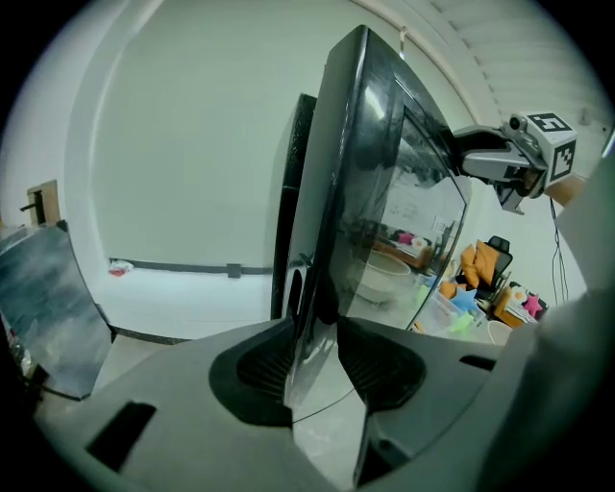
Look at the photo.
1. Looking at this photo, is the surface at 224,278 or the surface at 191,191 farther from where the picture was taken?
I'd go with the surface at 224,278.
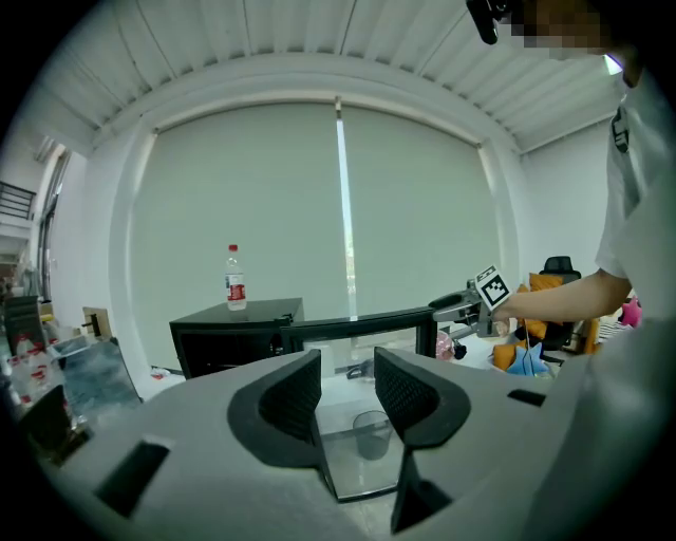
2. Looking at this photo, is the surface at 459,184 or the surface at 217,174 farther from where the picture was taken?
I'd go with the surface at 459,184.
